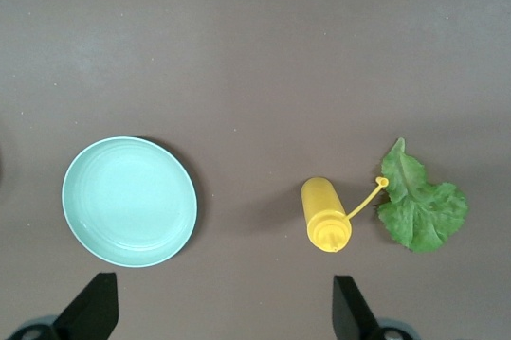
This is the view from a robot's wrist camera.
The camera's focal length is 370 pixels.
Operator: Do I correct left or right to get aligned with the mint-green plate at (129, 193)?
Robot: left
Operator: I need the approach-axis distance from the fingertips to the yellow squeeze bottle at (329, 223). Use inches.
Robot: roughly 8.6 inches
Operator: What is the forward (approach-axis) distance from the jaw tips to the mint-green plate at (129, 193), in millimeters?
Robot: roughly 377 millimeters
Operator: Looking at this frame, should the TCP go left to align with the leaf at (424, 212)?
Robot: no
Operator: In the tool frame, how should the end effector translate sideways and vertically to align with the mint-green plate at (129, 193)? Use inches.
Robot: left by 6.6 inches, down by 1.9 inches
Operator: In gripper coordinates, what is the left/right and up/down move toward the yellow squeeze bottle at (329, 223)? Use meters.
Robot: right by 0.094 meters, down by 0.043 meters
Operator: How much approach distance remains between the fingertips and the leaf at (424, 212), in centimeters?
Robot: roughly 34.7 centimeters
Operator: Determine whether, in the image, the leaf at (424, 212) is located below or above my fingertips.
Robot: above
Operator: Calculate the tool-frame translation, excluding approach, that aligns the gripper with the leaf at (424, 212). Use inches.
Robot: right by 10.2 inches, down by 2.7 inches
